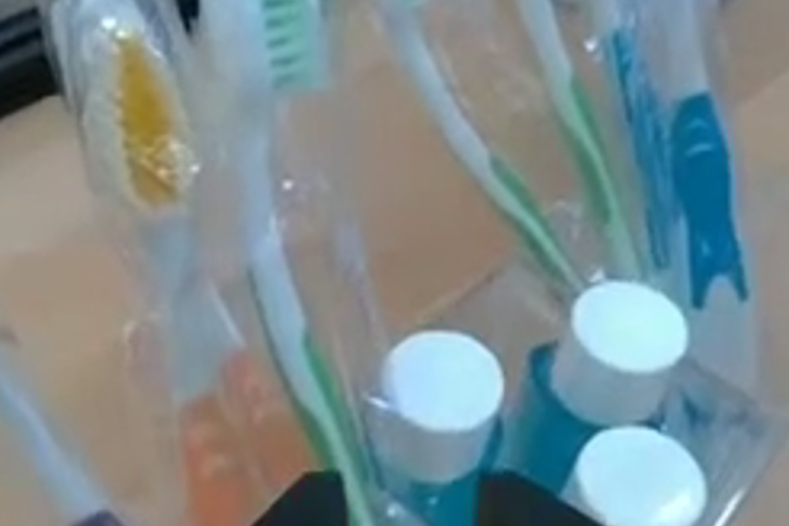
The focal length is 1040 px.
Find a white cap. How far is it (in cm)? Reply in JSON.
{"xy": [636, 479], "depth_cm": 17.9}
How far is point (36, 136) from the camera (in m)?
0.368
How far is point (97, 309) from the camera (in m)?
0.322
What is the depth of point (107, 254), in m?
0.335
